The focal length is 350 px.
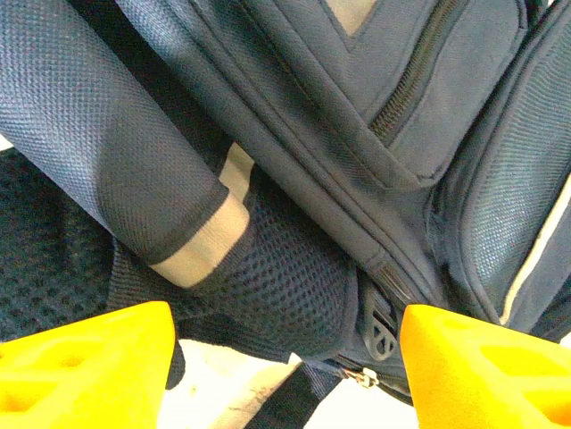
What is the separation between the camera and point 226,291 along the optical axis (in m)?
0.10

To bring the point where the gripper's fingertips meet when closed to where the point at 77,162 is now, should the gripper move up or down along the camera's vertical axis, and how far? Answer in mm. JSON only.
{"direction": "up", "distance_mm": 42}

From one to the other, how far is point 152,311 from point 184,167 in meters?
0.04

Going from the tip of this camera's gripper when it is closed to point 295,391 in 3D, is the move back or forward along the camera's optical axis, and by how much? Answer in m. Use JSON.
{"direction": "forward", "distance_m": 0.093}

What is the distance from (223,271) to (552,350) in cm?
7.7

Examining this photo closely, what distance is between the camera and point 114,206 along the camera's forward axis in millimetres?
87

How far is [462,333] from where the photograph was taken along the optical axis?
0.07 meters

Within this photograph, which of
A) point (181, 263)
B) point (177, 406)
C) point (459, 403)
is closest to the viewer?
point (459, 403)

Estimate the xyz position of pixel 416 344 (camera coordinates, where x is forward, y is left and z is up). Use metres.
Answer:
(0.086, -0.032, -0.032)

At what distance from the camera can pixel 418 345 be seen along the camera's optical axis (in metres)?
0.08

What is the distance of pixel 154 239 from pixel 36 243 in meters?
0.05

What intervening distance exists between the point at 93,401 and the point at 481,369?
0.222ft

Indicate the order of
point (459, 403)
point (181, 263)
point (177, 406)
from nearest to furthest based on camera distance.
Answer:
point (459, 403)
point (181, 263)
point (177, 406)

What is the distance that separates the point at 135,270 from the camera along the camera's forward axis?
0.338ft

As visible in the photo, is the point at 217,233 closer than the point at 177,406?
Yes

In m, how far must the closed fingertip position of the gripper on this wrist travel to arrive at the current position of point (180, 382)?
0.08

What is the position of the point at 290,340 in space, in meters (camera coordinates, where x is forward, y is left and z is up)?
(0.112, -0.002, -0.041)

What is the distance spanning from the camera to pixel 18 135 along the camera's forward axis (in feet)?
0.27

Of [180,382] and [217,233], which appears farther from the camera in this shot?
[180,382]

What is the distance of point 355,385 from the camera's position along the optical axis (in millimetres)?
222

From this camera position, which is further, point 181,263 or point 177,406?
point 177,406

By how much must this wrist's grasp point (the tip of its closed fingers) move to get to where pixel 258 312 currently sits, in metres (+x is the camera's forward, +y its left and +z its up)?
(0.009, 0.009, 0.000)

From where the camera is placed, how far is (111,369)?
0.06 m

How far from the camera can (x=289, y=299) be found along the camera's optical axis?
107mm

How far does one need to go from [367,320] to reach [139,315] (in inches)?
3.32

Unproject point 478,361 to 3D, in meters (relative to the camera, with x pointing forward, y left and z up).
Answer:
(0.064, -0.036, -0.027)

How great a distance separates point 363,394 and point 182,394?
0.426ft
